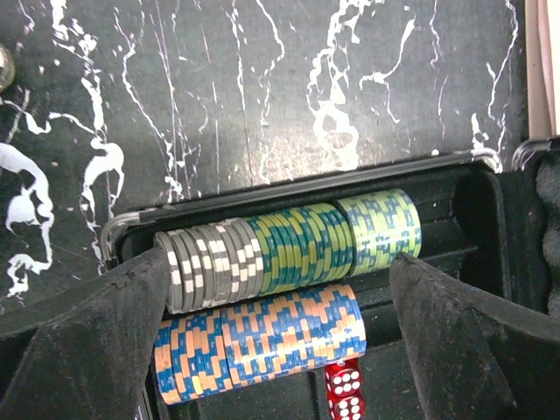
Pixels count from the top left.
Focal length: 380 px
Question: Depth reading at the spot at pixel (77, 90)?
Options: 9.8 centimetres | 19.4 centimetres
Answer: 19.4 centimetres

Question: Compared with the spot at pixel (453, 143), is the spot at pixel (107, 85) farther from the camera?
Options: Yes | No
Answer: No

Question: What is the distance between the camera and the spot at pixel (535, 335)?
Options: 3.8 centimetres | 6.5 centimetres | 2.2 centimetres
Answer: 6.5 centimetres

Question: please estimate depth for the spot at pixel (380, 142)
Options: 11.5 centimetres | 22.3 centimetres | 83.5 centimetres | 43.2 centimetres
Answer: 22.3 centimetres

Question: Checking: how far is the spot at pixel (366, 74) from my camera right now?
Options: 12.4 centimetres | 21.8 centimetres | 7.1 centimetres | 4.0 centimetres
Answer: 21.8 centimetres

